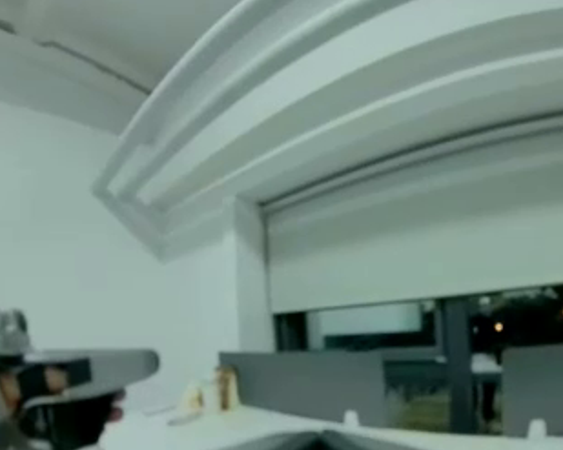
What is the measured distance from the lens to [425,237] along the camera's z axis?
0.983 m

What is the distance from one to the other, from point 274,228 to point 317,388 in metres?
0.912

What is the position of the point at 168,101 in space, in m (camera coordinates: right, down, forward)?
(-0.463, -0.521, 1.123)

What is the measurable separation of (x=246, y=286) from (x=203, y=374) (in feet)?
1.904

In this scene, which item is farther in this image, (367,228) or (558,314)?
(367,228)

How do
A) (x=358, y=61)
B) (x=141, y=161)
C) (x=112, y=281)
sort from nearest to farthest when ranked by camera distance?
(x=358, y=61), (x=112, y=281), (x=141, y=161)

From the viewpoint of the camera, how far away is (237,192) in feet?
4.859

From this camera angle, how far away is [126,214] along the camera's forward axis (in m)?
1.858

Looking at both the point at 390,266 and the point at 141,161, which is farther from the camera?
the point at 141,161

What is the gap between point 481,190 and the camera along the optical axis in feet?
2.900

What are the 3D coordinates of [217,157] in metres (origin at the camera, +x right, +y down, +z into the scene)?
(-0.342, -0.367, 1.520)

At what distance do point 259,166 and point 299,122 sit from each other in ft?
0.965

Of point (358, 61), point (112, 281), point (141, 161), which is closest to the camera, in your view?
point (358, 61)

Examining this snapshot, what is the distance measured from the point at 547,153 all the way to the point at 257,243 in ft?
4.506

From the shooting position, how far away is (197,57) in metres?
0.948

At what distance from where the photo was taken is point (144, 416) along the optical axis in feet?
3.136

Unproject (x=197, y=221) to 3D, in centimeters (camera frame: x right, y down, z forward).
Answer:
(-51.3, -3.2, 170.3)

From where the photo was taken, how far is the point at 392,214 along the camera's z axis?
1099mm

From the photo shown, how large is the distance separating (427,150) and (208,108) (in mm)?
913

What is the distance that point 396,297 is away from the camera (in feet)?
3.266

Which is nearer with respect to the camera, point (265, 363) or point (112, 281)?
point (265, 363)

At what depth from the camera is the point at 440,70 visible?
2.961 feet

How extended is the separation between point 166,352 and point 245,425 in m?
1.102
